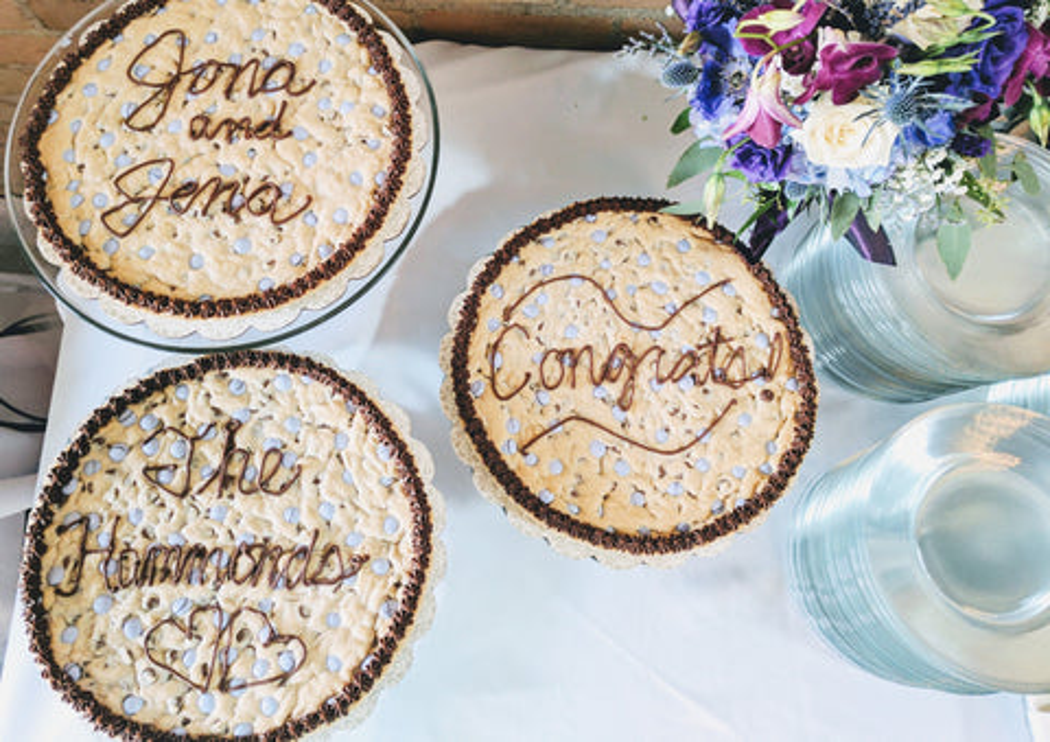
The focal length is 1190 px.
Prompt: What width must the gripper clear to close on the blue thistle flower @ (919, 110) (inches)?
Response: approx. 2.2 in

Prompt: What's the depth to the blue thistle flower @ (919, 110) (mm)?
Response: approx. 765 mm

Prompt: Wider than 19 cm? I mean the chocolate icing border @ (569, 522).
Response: yes

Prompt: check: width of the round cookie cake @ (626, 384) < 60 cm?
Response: yes

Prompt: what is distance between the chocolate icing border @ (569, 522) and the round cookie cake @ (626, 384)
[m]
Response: approx. 0.121 m

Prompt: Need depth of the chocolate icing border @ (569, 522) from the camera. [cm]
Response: approx. 93.3 cm

